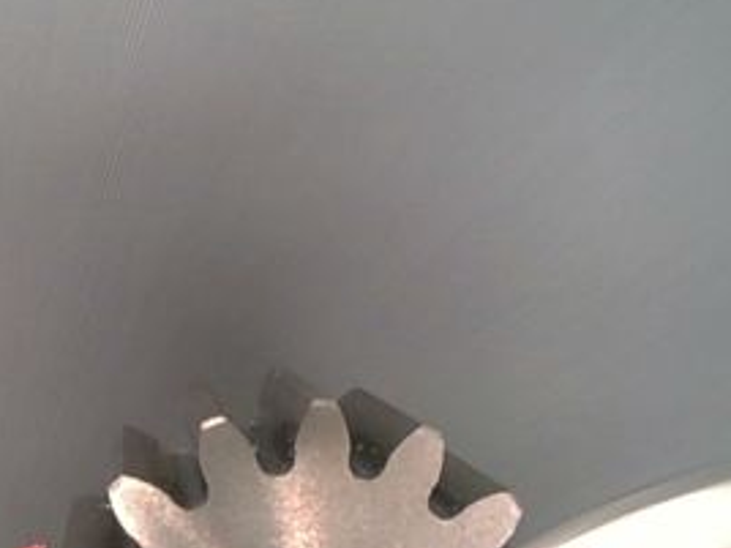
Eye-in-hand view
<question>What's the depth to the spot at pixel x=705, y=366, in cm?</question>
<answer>I'd estimate 18.8 cm.</answer>
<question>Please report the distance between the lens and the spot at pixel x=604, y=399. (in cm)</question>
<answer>18.3 cm.</answer>
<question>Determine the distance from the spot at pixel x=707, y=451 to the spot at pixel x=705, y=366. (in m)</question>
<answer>~0.014 m</answer>
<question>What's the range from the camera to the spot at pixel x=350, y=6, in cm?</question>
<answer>Around 17.3 cm.</answer>
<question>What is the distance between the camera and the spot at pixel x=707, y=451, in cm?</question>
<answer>18.8 cm, roughly.</answer>
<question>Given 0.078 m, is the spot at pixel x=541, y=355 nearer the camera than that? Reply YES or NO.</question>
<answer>NO.</answer>
